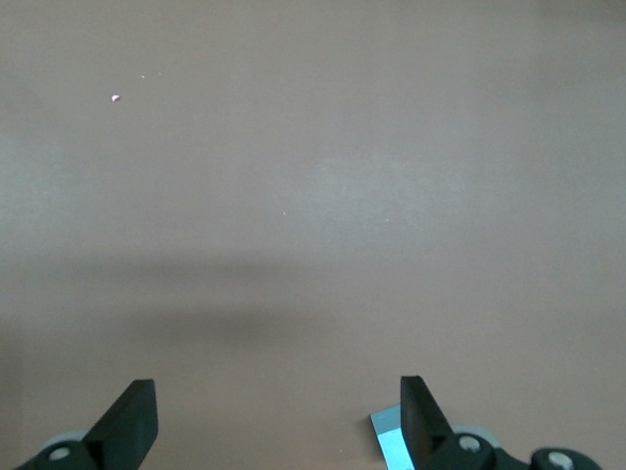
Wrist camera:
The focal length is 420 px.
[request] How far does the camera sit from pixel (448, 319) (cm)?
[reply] It's 55.8 centimetres away.
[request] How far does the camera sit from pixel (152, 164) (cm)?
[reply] It's 54.5 centimetres away.
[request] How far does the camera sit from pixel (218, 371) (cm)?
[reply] It's 55.4 centimetres away.
